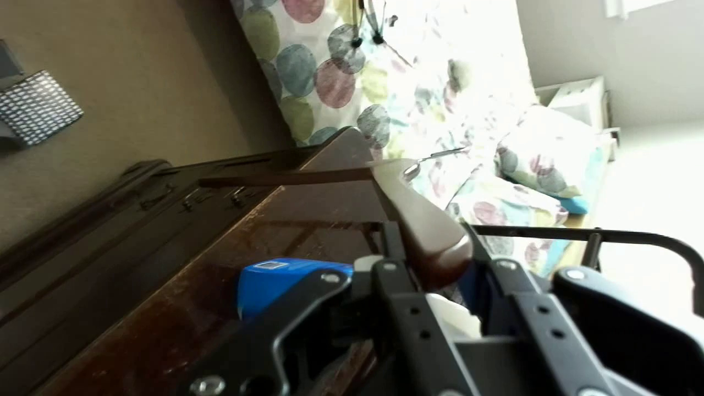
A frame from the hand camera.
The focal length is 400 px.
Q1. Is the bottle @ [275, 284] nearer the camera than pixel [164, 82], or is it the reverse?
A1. bottle @ [275, 284]

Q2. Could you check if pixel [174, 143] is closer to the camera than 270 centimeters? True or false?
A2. True.

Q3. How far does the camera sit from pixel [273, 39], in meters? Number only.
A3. 1.224

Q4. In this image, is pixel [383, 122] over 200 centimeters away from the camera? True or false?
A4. False.

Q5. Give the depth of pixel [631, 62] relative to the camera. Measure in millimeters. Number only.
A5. 2840

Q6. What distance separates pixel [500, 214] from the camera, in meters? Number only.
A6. 1.517

